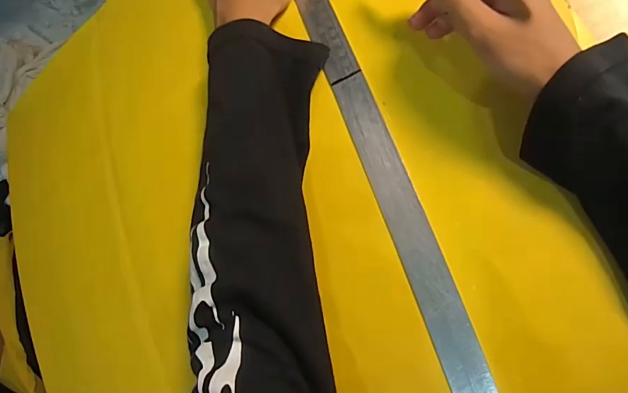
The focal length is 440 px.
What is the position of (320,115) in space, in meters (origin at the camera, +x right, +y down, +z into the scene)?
(0.004, -0.059, 0.315)

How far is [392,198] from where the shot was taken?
0.924ft

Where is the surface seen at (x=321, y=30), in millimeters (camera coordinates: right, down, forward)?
(4, -128, 322)

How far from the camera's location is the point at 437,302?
0.260 meters

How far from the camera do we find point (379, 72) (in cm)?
29.7

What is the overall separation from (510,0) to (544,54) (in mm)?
34

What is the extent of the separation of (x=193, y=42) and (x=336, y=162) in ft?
0.675

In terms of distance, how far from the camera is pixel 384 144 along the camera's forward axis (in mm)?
290

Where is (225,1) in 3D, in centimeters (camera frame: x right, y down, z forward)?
(-7.3, -15.4, 31.8)

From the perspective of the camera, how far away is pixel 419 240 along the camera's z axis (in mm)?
271

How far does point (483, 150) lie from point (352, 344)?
154 millimetres

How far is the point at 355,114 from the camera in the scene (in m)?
0.301

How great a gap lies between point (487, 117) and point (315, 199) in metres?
0.130

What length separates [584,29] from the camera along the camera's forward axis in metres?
0.234

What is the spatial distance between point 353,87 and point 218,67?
10.3 cm

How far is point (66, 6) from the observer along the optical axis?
1.106 meters

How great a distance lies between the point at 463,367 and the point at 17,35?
1.435 metres

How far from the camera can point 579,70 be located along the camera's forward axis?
18.7cm
